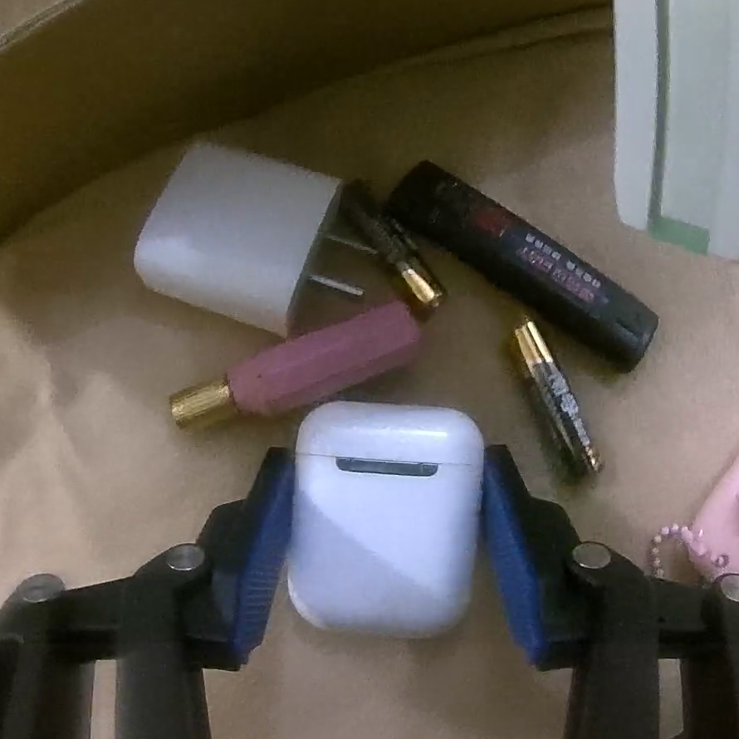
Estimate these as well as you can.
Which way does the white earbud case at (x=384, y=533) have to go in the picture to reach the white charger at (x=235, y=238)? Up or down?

Up.

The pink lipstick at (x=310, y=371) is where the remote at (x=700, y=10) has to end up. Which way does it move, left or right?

Left.

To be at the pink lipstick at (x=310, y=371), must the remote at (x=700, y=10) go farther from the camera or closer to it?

Farther.

